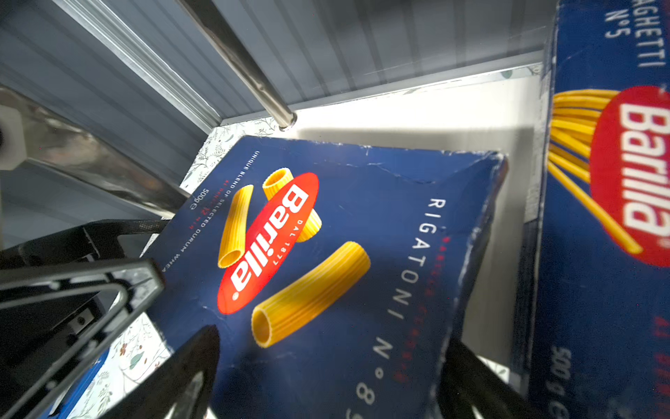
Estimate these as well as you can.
closer one (the spot at x=155, y=364, the spot at x=504, y=133): The spot at x=504, y=133.
measured distance the spot at x=155, y=364 to the spot at x=78, y=243: 26.7 cm.
the spot at x=494, y=248 depth: 14.7 cm.
the spot at x=78, y=243 distance to camera: 16.5 cm.
